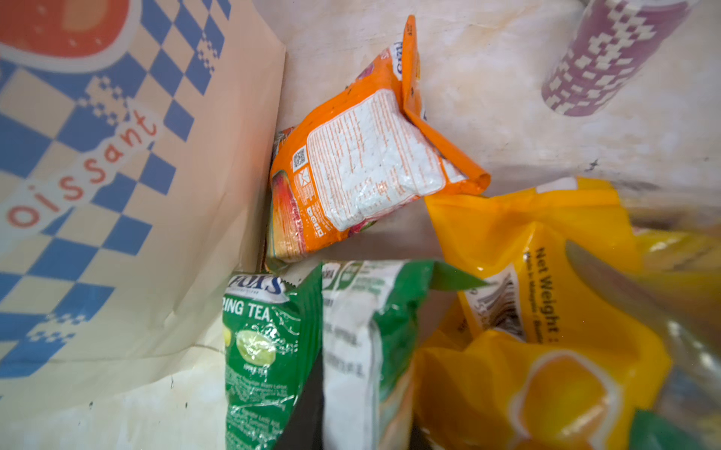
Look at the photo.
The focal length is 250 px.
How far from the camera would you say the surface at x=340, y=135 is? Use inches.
5.4
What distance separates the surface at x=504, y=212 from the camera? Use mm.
111
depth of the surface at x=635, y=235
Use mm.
87
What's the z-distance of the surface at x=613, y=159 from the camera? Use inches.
6.2
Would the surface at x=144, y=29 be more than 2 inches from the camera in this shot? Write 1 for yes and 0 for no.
1
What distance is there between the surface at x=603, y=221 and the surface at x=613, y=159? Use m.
0.104
